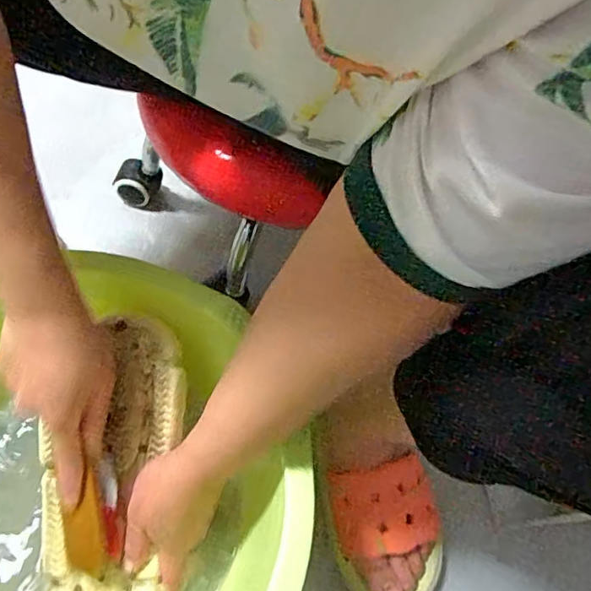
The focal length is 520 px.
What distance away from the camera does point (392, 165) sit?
0.687ft

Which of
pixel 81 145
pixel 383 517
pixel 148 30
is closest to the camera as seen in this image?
pixel 148 30

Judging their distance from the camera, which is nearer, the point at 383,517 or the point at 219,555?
the point at 219,555

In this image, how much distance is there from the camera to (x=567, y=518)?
52.0 cm

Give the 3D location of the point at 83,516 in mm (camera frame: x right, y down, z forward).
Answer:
(-170, 174, 379)

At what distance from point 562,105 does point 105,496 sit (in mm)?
386

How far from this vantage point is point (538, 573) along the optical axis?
52.0 cm

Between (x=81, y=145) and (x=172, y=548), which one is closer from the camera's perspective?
(x=172, y=548)

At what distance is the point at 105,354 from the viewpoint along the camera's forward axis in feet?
1.202

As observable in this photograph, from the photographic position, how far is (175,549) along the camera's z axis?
0.399 meters

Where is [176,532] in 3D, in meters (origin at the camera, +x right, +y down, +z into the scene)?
(-0.097, 0.186, 0.390)

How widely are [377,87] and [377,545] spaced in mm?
413

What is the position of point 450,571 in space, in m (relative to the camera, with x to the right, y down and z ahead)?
(0.140, 0.265, 0.520)

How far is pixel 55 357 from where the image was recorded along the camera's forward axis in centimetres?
33.5

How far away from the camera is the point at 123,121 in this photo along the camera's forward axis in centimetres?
70.6

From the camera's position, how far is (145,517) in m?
0.380

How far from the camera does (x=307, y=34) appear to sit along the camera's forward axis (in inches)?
7.15

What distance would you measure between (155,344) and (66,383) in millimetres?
99

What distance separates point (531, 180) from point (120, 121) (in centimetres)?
65.4

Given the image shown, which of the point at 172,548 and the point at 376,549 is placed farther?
the point at 376,549

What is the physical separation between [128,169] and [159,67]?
405 mm

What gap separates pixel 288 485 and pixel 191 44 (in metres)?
0.287

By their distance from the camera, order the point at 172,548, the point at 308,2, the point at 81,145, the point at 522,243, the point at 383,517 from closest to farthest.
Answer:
the point at 308,2, the point at 522,243, the point at 172,548, the point at 383,517, the point at 81,145
